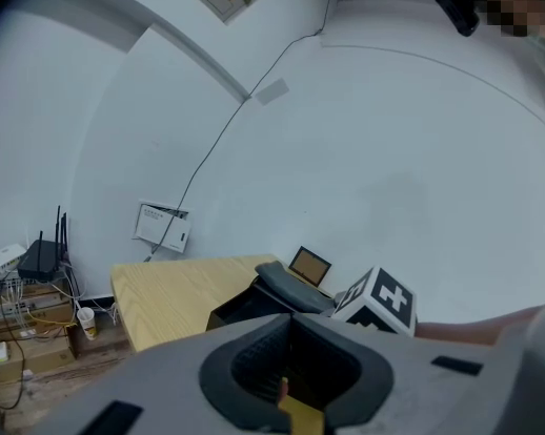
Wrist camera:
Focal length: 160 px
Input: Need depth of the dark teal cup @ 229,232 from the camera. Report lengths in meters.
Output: There isn't a dark teal cup in this view.
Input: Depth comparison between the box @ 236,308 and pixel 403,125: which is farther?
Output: pixel 403,125
